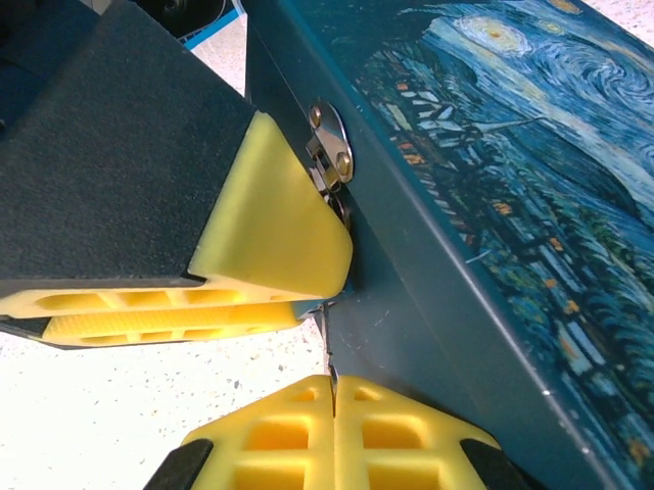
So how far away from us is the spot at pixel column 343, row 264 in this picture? 9.1 centimeters
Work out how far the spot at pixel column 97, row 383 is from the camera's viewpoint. 25.2 centimeters
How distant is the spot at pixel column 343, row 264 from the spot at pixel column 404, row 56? 5.1 centimeters
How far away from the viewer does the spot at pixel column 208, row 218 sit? 6.5 centimeters
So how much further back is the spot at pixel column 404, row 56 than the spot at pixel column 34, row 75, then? 2.5 centimeters
